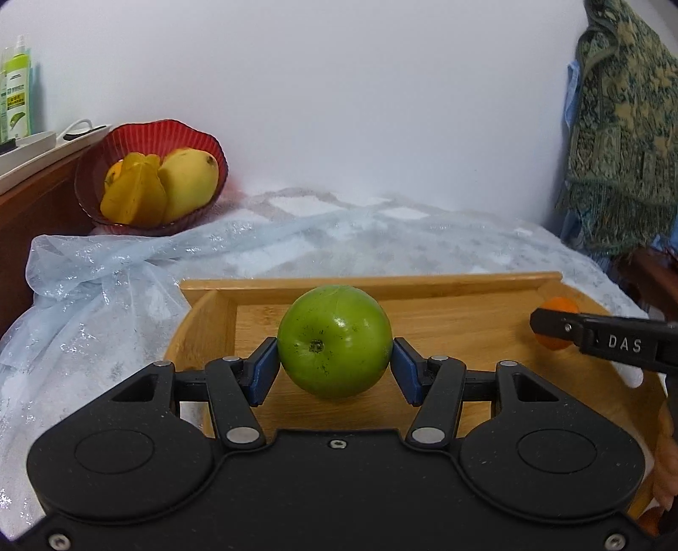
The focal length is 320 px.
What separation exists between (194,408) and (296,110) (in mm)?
462

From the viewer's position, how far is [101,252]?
234mm

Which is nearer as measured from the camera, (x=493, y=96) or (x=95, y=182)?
(x=95, y=182)

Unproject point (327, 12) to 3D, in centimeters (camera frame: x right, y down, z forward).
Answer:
(-1.4, -40.0, 37.9)

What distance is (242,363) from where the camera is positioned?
0.11m

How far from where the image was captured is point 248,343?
0.647ft

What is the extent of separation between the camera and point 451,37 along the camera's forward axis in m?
0.41

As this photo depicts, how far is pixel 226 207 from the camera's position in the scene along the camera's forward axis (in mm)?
418

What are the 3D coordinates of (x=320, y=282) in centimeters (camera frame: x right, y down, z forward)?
(-1.2, 1.1, 23.3)

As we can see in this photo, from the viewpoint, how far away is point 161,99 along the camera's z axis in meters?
0.41

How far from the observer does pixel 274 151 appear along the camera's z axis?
0.50 metres

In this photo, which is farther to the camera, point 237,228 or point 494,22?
point 494,22

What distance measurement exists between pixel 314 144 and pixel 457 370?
0.48 m

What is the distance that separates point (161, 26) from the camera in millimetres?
339

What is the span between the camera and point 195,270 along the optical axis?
0.27 meters

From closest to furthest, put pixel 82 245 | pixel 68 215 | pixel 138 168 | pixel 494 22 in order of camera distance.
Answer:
pixel 82 245
pixel 138 168
pixel 68 215
pixel 494 22

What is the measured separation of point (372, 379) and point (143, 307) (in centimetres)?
18.8

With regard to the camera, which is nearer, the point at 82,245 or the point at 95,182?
the point at 82,245

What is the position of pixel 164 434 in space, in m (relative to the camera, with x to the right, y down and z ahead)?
(-0.037, 0.036, 0.054)

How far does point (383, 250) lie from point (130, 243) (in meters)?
0.26

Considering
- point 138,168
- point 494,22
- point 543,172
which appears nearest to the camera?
point 138,168

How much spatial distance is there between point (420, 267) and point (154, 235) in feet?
0.92
